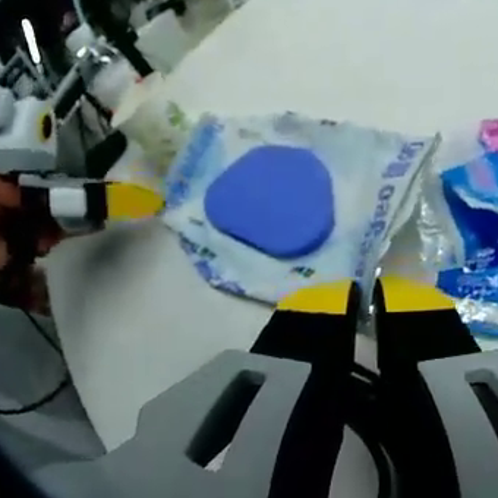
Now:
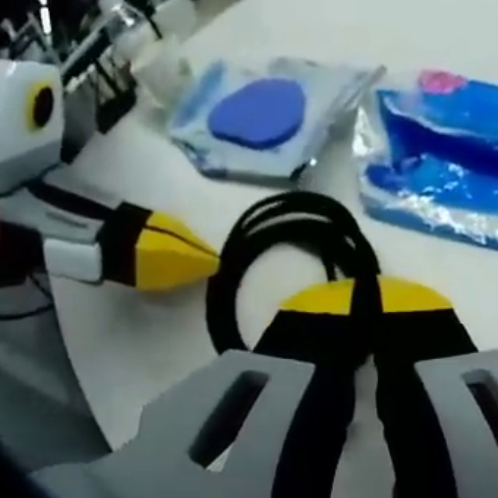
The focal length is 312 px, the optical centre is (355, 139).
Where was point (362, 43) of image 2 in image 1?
[384, 72]
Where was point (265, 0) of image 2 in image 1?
[255, 17]
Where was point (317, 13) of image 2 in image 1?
[318, 32]
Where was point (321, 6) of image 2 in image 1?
[322, 23]
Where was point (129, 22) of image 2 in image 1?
[105, 60]
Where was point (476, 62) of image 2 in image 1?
out of view
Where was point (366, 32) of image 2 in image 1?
[386, 57]
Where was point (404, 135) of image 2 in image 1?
[482, 227]
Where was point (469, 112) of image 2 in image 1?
out of view
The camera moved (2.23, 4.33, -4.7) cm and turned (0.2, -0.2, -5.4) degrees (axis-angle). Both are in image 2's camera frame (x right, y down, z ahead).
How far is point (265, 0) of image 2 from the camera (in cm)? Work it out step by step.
In image 1: (255, 17)
Lens distortion: too large to triangulate
Depth ≈ 56.4 cm
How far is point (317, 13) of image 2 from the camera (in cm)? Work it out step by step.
In image 1: (318, 32)
Lens distortion: too large to triangulate
Depth ≈ 39.9 cm
